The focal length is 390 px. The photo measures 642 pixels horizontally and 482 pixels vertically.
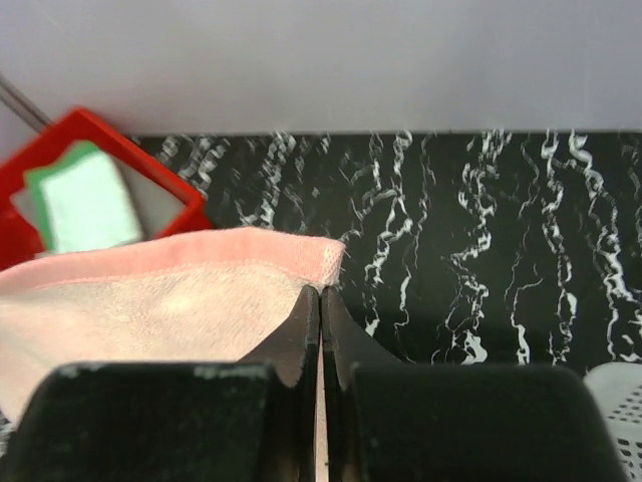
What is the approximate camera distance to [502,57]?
0.511 meters

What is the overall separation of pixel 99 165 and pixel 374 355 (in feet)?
2.412

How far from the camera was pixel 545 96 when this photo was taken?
1.804 ft

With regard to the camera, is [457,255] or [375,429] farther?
[457,255]

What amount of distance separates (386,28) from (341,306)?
496 millimetres

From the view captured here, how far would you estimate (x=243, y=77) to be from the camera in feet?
2.061

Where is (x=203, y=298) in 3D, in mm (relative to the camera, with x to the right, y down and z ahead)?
(-55, 24, 178)

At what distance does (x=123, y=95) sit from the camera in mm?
721

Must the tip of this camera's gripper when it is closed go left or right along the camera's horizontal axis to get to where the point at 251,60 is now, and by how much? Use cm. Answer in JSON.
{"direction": "left", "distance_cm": 11.1}

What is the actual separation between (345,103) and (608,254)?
1.403 ft

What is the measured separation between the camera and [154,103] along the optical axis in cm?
72.3

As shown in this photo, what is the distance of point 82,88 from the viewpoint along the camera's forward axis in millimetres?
726

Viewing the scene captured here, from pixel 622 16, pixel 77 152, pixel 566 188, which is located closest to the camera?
pixel 622 16

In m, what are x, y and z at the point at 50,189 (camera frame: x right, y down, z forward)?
(-0.471, -0.096, 0.667)

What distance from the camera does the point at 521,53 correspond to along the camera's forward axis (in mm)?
502

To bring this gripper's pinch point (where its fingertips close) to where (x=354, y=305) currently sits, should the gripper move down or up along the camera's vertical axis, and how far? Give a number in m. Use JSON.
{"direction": "down", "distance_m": 0.061}

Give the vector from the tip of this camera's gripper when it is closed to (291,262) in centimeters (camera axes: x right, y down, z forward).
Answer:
(-1.1, -1.3, 0.4)

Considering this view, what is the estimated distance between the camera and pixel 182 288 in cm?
18.0

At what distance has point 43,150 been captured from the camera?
0.749m

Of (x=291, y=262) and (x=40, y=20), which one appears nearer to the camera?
(x=291, y=262)

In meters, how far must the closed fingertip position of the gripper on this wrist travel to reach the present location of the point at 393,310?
0.375

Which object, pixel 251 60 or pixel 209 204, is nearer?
pixel 251 60

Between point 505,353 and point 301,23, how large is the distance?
0.493 metres

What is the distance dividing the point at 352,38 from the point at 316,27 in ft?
0.167

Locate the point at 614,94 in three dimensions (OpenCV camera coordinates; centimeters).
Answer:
(39.2, -20.4, 52.6)

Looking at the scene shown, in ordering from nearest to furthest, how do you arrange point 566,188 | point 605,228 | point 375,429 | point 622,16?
point 375,429
point 622,16
point 605,228
point 566,188

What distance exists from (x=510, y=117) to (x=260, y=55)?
389 millimetres
